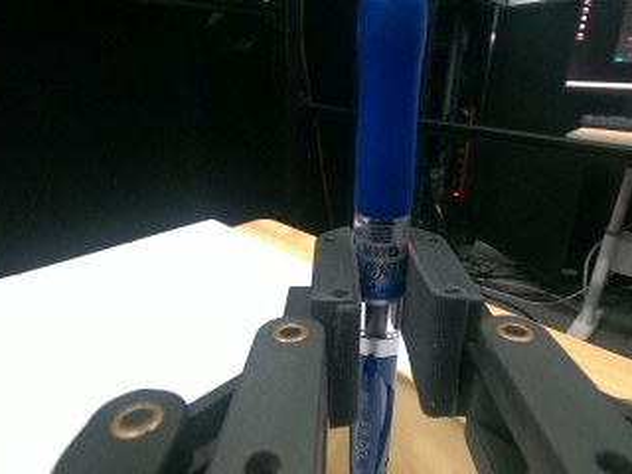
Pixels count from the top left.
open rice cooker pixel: Not in view
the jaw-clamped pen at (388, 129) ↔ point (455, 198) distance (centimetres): 213.2
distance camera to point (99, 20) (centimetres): 104.9
